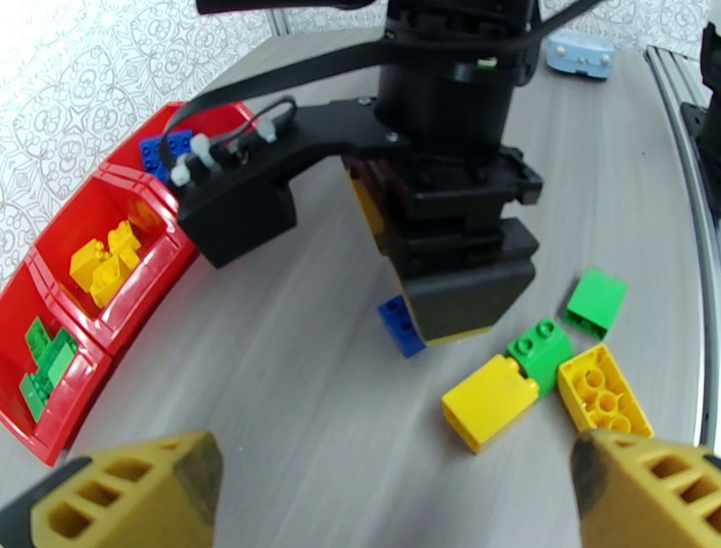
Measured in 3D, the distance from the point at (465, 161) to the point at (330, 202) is 20.7 cm.
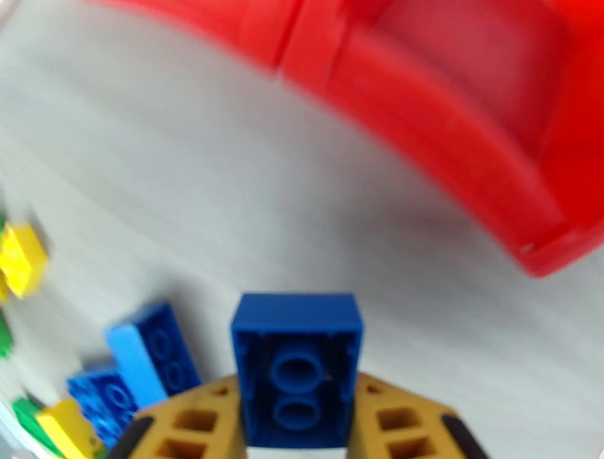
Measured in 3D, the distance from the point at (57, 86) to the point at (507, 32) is 25.6 cm.
